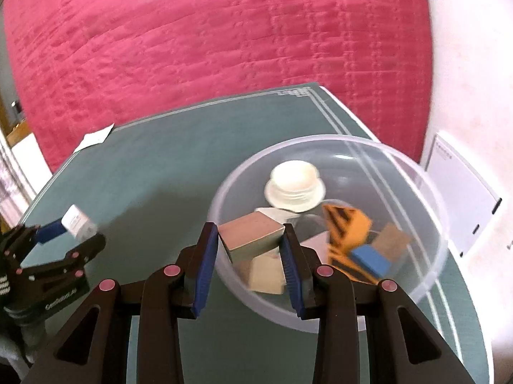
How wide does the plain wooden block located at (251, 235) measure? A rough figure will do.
3 cm
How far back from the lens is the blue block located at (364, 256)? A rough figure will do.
13 cm
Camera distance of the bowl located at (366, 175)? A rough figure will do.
24 cm
